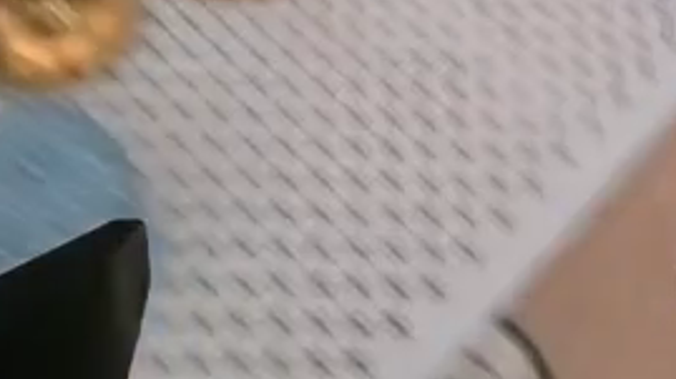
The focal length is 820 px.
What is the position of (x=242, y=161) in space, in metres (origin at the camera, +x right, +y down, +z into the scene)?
(-0.031, -0.009, 0.267)

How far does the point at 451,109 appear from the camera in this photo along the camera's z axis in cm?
27.5

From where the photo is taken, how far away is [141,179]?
262 millimetres

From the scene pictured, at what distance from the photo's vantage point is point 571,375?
407mm

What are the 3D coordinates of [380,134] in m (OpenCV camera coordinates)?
(0.014, -0.019, 0.270)

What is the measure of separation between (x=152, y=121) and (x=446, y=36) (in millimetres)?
106

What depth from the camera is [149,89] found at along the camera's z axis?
27.4 cm

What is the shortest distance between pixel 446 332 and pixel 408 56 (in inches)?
3.73

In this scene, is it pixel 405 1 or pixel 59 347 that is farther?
pixel 405 1

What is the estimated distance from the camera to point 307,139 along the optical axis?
0.881 feet

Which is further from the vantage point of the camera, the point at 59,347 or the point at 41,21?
the point at 41,21

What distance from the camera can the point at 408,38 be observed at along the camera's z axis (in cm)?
28.4

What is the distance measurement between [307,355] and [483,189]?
77mm

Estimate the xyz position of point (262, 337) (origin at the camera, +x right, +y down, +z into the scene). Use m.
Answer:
(-0.023, 0.044, 0.247)

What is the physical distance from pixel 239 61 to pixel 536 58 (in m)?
0.10

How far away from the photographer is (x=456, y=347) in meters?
0.25

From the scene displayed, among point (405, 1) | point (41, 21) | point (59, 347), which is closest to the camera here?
point (59, 347)

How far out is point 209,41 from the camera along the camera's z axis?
11.09 inches

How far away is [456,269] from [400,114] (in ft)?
0.18

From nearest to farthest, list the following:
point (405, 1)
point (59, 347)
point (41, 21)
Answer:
point (59, 347) → point (41, 21) → point (405, 1)

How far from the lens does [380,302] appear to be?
0.25 m
